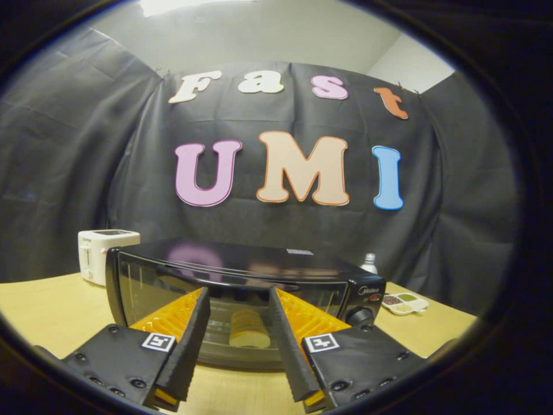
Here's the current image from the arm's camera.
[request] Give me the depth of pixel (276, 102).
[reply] I'd say 75 cm.
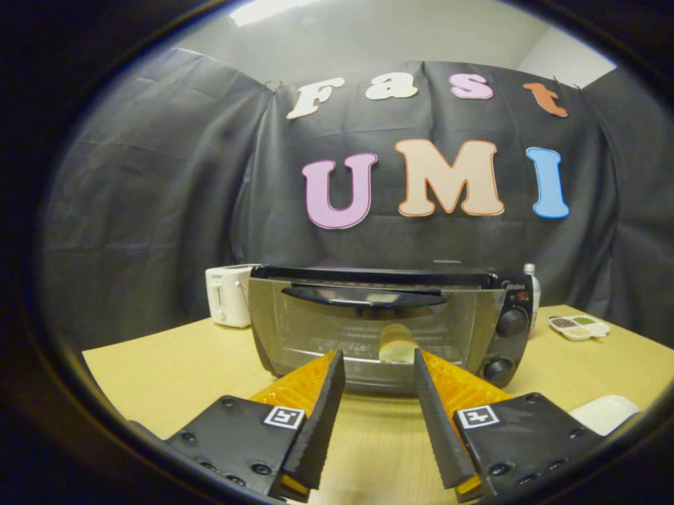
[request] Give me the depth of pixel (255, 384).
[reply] I'd say 29 cm.
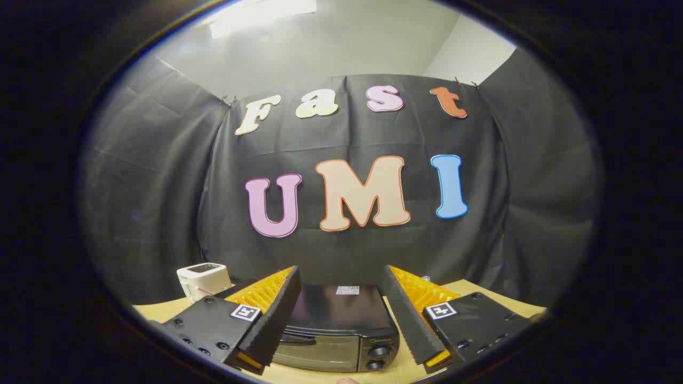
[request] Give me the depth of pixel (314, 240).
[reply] I'd say 66 cm.
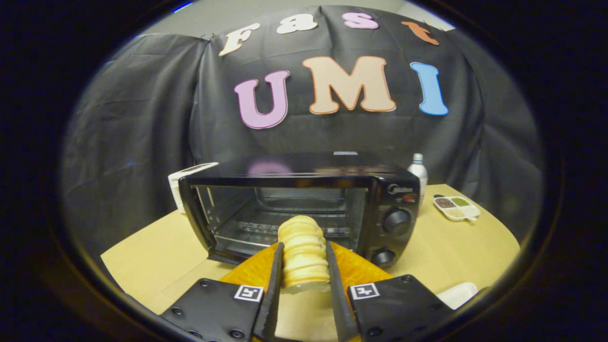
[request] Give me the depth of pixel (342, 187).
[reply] I'd say 17 cm.
